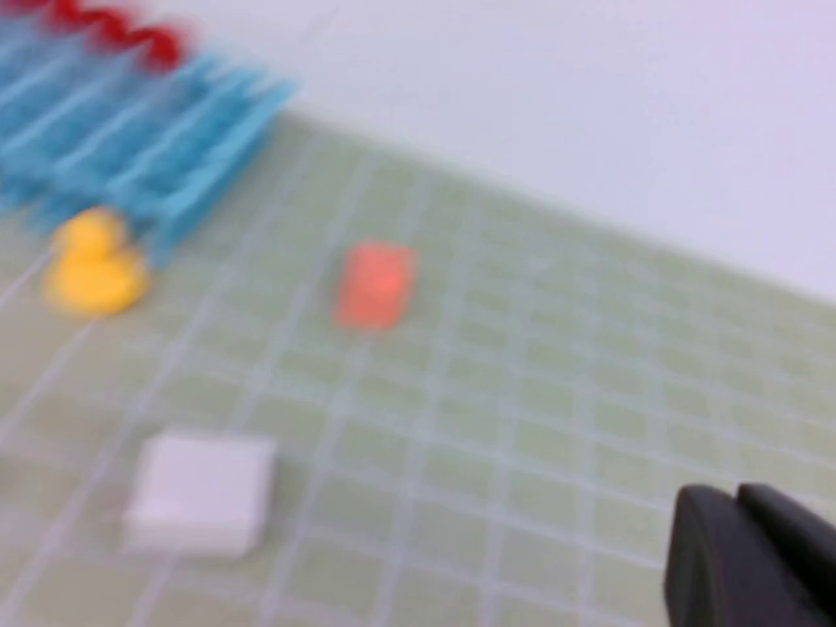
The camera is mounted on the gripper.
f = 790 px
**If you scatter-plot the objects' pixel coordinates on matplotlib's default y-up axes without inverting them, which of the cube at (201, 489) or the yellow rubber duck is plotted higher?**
the cube

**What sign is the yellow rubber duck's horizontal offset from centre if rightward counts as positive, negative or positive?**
negative

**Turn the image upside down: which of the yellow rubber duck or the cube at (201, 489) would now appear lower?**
the yellow rubber duck

